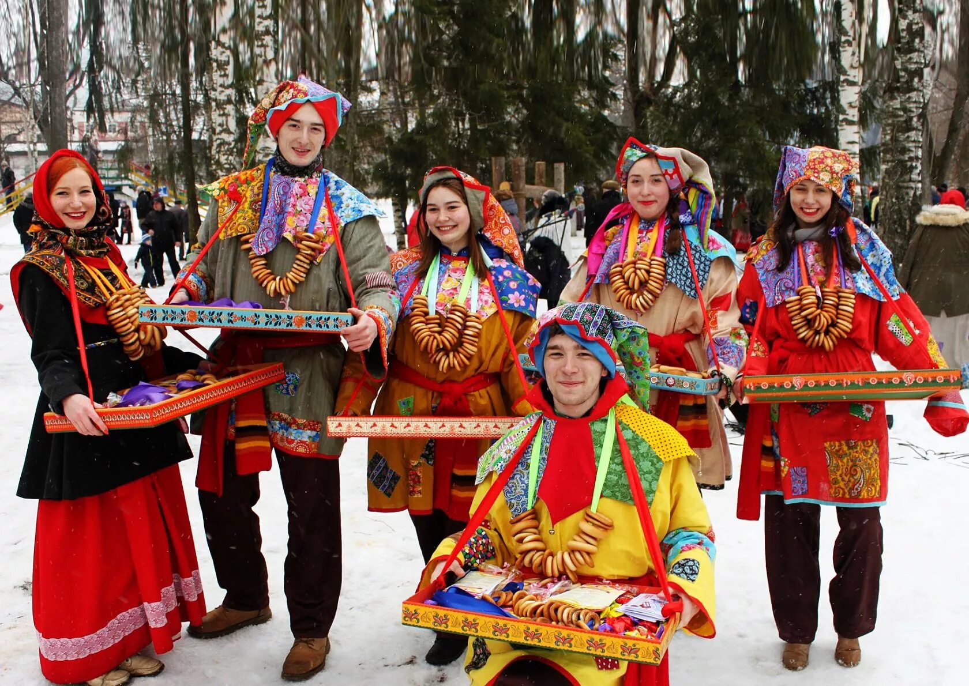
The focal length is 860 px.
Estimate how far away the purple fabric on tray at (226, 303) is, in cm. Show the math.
Edge pixels: (180, 303), (262, 307)
Physical size ≈ 29.9 cm
Size in pixels = √((262 - 180)² + (307 - 303)²) = 82 px
Distance = focal length × physical size / size in pixels = 860 × 29.9 / 82 = 313.6 cm
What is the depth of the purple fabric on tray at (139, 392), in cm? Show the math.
Edge pixels: (119, 397), (172, 393)
Physical size ≈ 18.7 cm
Size in pixels = √((172 - 119)² + (397 - 393)²) = 53 px
Distance = focal length × physical size / size in pixels = 860 × 18.7 / 53 = 303.4 cm
